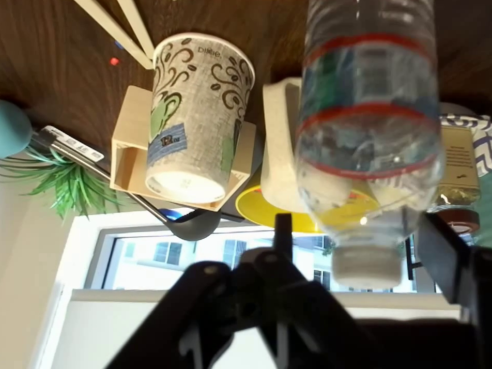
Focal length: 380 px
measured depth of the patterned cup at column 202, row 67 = 11.5 in.
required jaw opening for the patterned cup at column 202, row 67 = 2.7 in.
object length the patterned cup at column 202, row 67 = 5.2 in.
